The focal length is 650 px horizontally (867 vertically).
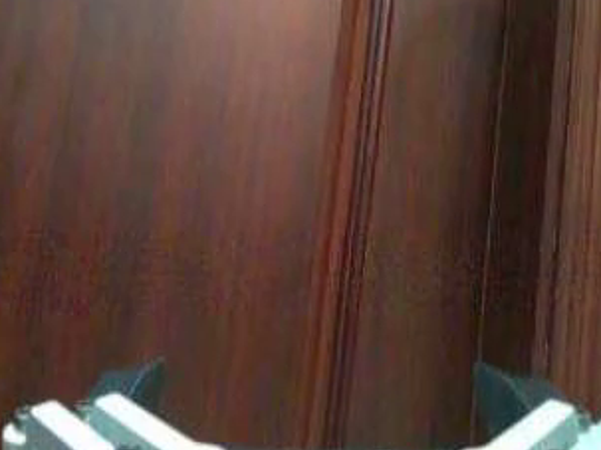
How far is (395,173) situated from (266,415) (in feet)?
0.666

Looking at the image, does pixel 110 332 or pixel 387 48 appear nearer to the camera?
pixel 110 332

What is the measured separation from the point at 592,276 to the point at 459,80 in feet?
0.626

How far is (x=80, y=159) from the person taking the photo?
0.559 metres

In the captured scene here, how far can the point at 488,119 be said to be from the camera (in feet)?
2.029

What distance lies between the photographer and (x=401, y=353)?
0.597 m

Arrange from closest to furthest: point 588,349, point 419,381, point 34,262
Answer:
point 588,349 → point 34,262 → point 419,381

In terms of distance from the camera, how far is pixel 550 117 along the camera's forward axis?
54.0 cm

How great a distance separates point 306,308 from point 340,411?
7.5 centimetres

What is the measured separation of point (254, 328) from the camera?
1.905 ft

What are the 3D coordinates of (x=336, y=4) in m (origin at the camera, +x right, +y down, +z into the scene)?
(0.033, -0.158, 0.602)

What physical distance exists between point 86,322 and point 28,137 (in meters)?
0.130

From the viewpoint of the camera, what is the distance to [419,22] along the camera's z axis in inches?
24.14

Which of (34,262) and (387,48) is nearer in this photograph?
(34,262)

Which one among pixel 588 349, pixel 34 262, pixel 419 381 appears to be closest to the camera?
pixel 588 349

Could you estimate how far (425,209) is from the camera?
607mm

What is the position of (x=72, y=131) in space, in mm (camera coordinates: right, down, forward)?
(-201, -62, 559)

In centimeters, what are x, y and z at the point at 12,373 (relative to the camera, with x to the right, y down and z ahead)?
(-24.3, 9.3, 54.4)

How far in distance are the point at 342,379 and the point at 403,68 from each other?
22.5 cm

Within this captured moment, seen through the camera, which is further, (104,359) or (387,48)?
(387,48)

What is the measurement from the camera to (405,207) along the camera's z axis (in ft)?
1.981

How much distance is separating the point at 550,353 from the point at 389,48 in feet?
0.819

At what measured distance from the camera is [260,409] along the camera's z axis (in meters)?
0.579
